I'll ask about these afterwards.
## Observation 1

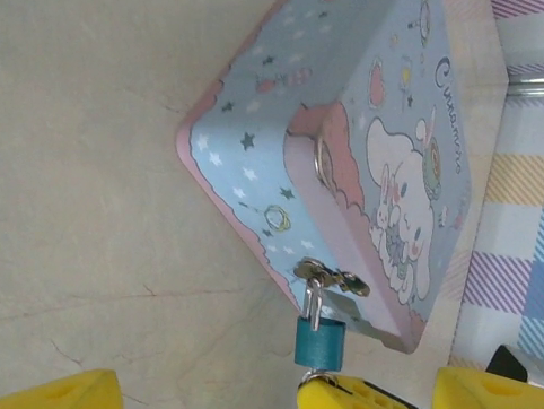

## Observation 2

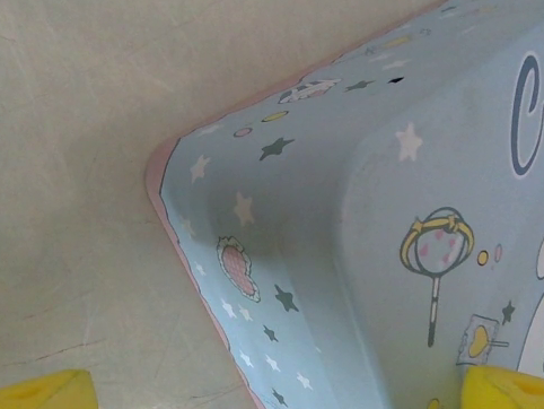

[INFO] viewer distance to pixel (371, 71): 11 cm
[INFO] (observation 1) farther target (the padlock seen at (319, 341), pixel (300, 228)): The padlock seen at (319, 341)
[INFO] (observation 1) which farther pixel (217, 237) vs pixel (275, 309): Pixel (275, 309)
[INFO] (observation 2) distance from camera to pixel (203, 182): 10 cm
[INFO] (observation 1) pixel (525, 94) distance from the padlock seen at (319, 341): 72 cm
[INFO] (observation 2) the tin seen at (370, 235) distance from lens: 7 cm
